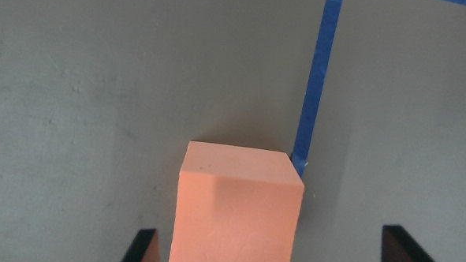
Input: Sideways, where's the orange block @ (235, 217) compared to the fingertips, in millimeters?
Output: left: 15 millimeters
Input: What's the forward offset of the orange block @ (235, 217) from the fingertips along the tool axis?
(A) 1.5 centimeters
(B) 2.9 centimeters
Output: A
